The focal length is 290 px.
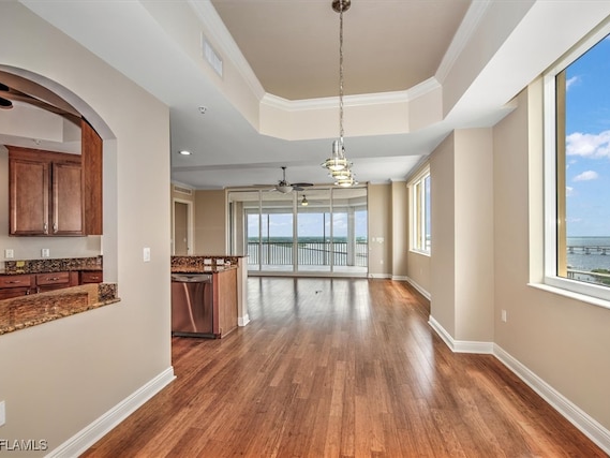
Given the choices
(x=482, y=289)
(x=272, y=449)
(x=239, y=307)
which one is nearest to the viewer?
(x=272, y=449)

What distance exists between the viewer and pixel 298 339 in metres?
3.69

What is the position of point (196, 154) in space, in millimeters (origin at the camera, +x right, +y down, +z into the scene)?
(-1637, -1126, 4466)

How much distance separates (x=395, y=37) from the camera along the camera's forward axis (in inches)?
95.3

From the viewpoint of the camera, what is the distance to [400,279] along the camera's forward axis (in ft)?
26.0

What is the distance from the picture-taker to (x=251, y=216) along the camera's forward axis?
942 cm

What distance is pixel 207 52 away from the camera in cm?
224

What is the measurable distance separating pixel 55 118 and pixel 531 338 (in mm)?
6086

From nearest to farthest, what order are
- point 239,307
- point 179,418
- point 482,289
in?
point 179,418 < point 482,289 < point 239,307

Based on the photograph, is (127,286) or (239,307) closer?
(127,286)

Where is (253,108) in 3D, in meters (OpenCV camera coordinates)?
(-0.56, -1.34, 3.24)

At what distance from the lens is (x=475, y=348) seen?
3235mm

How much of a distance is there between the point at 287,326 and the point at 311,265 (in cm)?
494

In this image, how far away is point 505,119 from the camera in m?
2.91

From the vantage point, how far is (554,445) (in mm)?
1764

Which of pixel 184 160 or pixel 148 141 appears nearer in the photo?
pixel 148 141

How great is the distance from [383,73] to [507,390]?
317 centimetres

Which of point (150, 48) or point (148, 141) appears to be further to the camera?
point (148, 141)

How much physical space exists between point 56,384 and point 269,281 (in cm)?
650

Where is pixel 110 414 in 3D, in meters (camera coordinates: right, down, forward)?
(-1.34, 1.29, 2.07)

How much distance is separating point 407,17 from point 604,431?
124 inches

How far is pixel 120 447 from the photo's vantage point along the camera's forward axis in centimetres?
187

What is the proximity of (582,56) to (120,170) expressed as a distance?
11.6 feet
